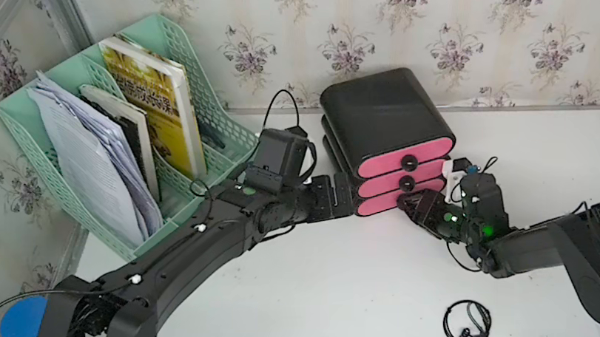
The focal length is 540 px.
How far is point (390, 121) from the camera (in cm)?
99.2
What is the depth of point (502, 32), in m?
1.13
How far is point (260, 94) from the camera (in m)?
1.24
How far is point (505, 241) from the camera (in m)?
0.77
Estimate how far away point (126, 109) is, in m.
0.94
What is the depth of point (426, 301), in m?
0.94
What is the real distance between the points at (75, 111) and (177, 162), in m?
0.25
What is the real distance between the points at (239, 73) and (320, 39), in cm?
20.3
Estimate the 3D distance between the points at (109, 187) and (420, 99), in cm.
55.8
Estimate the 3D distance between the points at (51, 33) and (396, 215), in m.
0.75
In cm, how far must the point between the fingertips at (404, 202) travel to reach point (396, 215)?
3.2
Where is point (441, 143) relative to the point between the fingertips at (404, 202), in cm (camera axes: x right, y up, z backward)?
5.9, 10.9, 7.7
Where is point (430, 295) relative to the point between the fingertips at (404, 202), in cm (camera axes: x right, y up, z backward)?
3.7, -15.6, 8.9
